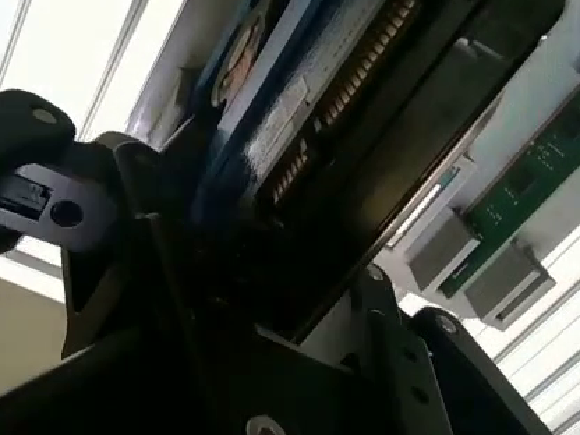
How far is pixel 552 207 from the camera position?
260mm

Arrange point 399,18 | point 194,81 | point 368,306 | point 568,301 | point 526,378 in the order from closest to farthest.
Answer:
point 399,18
point 368,306
point 194,81
point 568,301
point 526,378

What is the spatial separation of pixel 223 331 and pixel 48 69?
0.586 feet

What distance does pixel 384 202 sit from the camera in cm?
8.3

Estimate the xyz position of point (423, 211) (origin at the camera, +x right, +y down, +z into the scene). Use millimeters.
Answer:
(57, -3, 249)

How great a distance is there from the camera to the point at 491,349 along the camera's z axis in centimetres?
32.2

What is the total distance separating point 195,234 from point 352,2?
48 millimetres

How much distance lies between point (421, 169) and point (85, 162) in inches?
2.52

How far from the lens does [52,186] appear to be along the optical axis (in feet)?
0.315

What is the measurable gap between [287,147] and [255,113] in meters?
0.021

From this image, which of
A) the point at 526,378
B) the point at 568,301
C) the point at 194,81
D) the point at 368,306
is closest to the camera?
the point at 368,306

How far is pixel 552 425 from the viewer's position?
1.201 feet

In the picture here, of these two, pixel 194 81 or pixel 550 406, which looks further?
pixel 550 406

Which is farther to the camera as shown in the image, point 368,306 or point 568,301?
point 568,301

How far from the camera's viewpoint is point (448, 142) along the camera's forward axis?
76 millimetres

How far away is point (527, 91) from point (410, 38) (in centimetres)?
17.7

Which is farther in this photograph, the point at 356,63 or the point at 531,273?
the point at 531,273

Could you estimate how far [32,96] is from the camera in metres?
0.104

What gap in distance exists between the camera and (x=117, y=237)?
101mm

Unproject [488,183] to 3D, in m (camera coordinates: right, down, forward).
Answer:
(0.085, -0.015, 0.249)

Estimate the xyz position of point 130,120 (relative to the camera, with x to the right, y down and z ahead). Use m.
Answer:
(-0.067, -0.041, 0.225)

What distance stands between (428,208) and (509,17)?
18.5cm

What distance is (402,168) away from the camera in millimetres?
80
